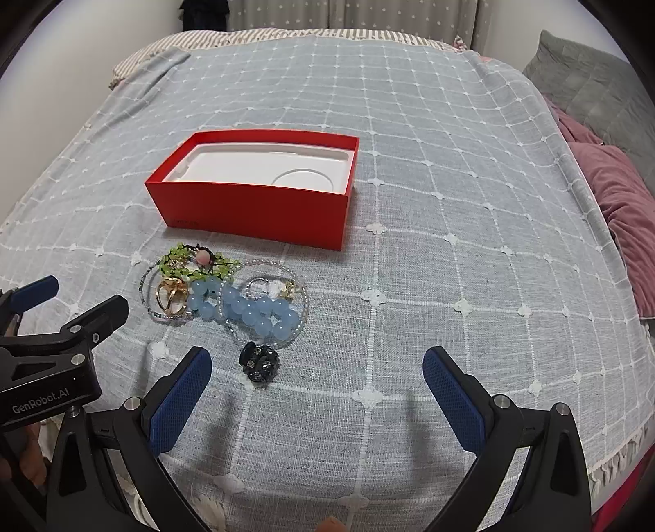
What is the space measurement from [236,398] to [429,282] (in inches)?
6.40

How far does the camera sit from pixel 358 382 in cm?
14.4

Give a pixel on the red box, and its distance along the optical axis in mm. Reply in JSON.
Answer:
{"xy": [254, 205], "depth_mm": 177}

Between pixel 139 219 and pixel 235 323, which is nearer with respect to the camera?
pixel 235 323

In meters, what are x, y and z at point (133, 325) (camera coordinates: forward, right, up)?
(0.157, -0.149, -0.038)

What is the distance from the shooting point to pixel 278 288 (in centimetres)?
18.2

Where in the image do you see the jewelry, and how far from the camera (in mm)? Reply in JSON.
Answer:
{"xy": [229, 293], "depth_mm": 175}

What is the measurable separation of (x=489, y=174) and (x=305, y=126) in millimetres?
287

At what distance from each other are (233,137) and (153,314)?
0.611 ft

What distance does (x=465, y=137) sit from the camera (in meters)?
0.359

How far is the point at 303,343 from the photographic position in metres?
0.159

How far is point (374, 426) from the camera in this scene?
0.127 metres

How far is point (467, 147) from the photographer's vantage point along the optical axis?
1.101 feet

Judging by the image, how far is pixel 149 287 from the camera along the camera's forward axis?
178 mm

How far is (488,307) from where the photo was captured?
173mm

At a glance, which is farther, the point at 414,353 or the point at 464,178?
the point at 464,178

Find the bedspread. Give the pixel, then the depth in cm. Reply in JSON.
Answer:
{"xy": [450, 229], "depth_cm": 22.0}

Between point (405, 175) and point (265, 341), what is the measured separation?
0.238 m

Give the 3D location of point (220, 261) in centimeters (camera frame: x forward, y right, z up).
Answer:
(19.3, -8.1, 1.3)

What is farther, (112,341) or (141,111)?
(141,111)
